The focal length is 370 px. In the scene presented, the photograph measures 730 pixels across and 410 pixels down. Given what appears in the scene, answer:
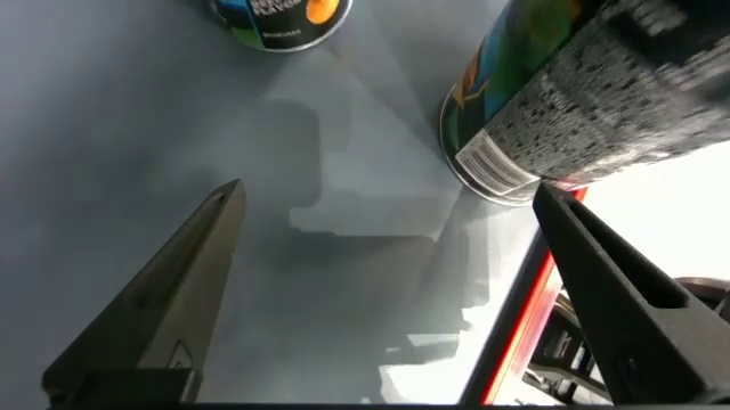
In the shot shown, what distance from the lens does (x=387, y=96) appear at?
17.1cm

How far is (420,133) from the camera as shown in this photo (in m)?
0.170

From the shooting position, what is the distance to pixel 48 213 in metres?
0.158

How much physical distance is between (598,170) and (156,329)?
0.114m

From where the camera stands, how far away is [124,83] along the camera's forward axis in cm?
16.6

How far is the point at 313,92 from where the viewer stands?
0.170m

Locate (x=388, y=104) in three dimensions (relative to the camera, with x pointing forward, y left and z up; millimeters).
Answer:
(171, -13, 49)

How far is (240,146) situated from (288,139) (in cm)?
2.1

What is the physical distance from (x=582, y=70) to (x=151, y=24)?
0.180 m

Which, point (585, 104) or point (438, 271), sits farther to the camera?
point (438, 271)

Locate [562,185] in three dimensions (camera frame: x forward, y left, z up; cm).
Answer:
(12.2, -6.8, 0.8)

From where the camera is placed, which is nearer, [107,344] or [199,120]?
[107,344]

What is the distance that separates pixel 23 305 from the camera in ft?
0.503

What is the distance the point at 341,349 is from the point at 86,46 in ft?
0.581

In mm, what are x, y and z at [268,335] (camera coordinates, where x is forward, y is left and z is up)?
(156, 38, -53)

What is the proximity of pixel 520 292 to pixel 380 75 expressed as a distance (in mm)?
117

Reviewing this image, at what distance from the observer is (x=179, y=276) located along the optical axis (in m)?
0.085

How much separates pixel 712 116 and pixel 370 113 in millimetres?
123

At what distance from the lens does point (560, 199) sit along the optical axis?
11.2 cm

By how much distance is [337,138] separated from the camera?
6.62 inches
